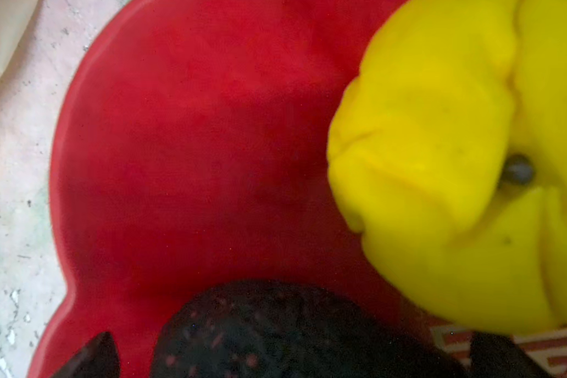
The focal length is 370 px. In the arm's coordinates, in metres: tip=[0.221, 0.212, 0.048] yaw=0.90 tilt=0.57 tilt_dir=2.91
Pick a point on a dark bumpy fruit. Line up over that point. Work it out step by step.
Dark bumpy fruit: pixel (301, 366)
Going straight down, the gripper lands at: (286, 346)
Gap right in the image ≈ 0.007 m
Gap up in the image ≈ 0.003 m
Image right, in the arm's axes = (cos(yaw), sin(yaw)) = (cos(0.90), sin(0.90)) = (0.622, 0.783)
Image up, in the arm's axes = (-sin(yaw), cos(yaw)) = (-0.783, 0.622)
Move = gap right × image right + gap up × image up = 0.007 × (0.622, 0.783) + 0.003 × (-0.783, 0.622) = (0.002, 0.007) m
New position = tip + move = (0.221, 0.212) + (0.002, 0.007) = (0.223, 0.219) m
Distance to move = √(0.002² + 0.007²) = 0.007 m
Lined up to begin with (within 0.02 m)? 0.007 < 0.02, so yes
